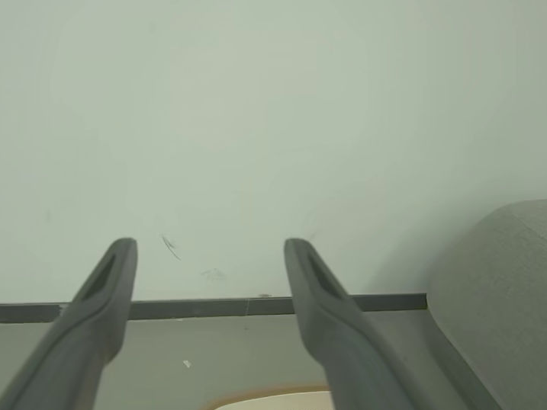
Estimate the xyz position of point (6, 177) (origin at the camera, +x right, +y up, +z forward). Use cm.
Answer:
(-40.4, 4.1, 51.3)

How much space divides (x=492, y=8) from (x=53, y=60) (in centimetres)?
60.9

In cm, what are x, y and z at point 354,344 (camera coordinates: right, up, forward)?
(1.7, -3.0, 8.2)

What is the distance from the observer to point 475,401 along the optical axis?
645 millimetres

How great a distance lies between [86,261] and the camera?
0.62 meters

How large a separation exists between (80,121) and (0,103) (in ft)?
0.36

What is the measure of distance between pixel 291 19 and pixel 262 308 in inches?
20.84

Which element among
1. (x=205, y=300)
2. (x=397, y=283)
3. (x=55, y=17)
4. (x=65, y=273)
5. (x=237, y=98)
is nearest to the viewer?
(x=55, y=17)

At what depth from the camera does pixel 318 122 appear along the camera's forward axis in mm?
583

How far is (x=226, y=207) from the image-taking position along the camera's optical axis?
0.63 meters

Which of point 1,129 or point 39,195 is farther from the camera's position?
point 39,195

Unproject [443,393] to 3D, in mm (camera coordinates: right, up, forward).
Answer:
(286, -320, 669)

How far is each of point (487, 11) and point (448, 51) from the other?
0.07 meters

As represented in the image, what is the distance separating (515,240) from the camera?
567mm

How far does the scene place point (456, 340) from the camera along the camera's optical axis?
2.064 feet

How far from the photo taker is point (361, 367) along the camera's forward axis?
78 mm

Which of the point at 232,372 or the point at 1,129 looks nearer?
the point at 1,129

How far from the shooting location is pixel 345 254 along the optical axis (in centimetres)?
74.3

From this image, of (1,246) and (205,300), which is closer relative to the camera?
(1,246)

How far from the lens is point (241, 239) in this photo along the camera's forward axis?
67.0cm

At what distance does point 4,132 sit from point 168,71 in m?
0.26

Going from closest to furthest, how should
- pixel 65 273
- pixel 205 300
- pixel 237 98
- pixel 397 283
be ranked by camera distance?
pixel 237 98 < pixel 65 273 < pixel 205 300 < pixel 397 283

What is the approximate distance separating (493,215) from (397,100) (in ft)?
0.77
